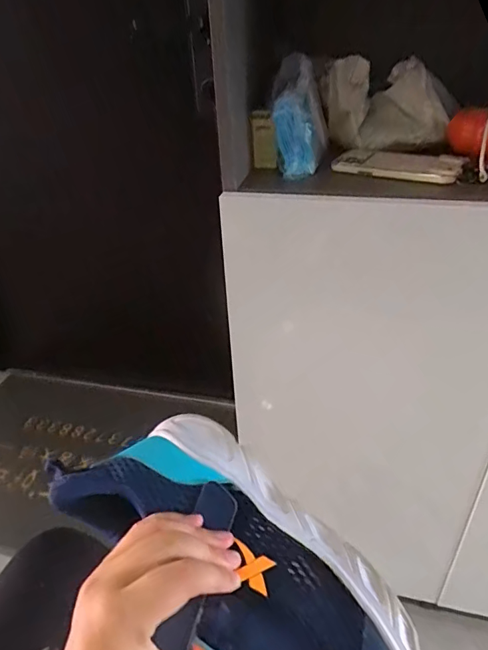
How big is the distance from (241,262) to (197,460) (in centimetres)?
33.6

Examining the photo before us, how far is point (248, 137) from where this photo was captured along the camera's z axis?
0.573 meters

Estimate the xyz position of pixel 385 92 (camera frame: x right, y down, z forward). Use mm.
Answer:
(182, -300, 605)

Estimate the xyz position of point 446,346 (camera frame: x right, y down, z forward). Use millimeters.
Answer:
(318, 34, 739)

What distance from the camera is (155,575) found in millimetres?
252

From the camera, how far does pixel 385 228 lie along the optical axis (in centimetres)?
62.1

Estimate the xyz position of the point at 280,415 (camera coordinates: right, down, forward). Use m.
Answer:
(0.062, 0.151, 0.792)

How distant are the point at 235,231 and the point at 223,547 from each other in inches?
14.63

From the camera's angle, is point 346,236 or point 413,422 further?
point 413,422

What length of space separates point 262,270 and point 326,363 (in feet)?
0.705

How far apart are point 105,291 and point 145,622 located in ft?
3.807

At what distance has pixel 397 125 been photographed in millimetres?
612

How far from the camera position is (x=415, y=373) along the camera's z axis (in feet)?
2.521

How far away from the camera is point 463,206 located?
1.820ft

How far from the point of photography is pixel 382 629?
0.259m

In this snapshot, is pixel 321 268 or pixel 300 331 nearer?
pixel 321 268

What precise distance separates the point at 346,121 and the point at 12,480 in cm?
120.3

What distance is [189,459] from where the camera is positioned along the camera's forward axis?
33.8 centimetres

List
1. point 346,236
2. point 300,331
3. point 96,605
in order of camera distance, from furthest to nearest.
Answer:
point 300,331 > point 346,236 > point 96,605

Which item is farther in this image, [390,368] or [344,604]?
[390,368]

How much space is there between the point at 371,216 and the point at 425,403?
352 mm

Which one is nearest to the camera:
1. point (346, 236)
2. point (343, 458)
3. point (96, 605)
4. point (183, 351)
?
point (96, 605)

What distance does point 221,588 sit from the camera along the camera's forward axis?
26.8cm
